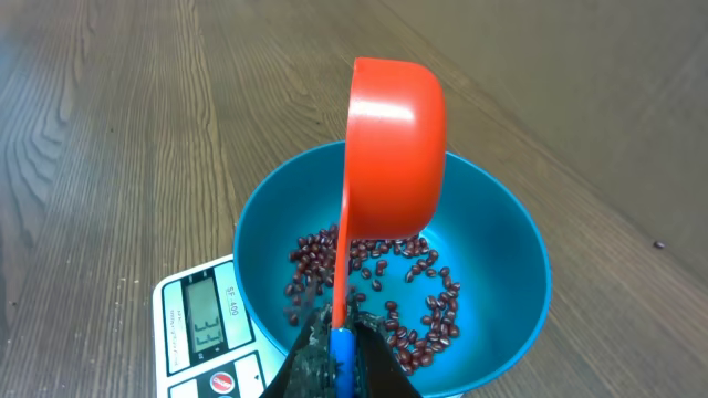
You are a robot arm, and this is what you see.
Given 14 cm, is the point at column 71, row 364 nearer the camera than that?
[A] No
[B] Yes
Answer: [A] No
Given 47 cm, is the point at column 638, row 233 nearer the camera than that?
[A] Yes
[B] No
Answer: [A] Yes
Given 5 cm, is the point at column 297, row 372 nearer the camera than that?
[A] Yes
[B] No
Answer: [B] No
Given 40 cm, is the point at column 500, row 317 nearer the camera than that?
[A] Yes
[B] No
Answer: [A] Yes
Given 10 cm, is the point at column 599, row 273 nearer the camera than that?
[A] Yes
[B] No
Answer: [B] No
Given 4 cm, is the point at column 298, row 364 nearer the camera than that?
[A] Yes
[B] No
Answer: [B] No
